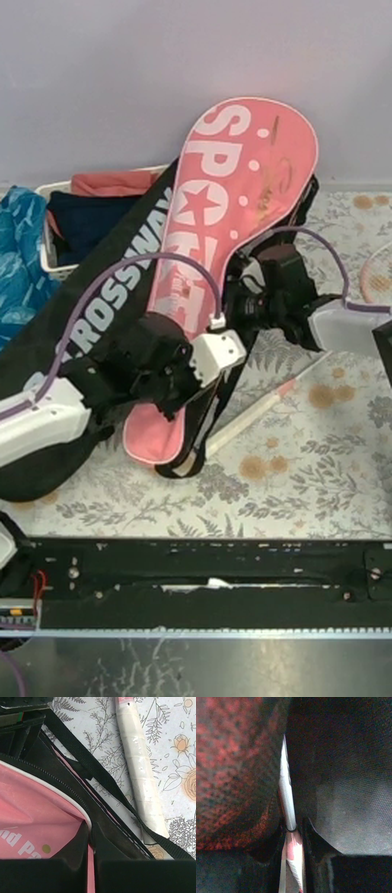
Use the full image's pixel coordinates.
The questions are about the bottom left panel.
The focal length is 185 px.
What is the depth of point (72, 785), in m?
0.23
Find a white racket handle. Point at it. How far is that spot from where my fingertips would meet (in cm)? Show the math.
Where the fingertips would meet: pixel (92, 824), depth ≈ 14.9 cm
White racket handle: pixel (139, 778), depth ≈ 21.8 cm
Ahead = object depth - fingertip depth = 21.8 - 14.9 = 6.9 cm
Right of the fingertips ≈ 5.5 cm
Down from the fingertips ≈ -4.6 cm
Total distance = √(ahead² + right² + down²) = √(6.9² + 5.5² + (-4.6)²) = 10.0 cm
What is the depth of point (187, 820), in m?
0.22
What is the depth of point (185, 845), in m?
0.23
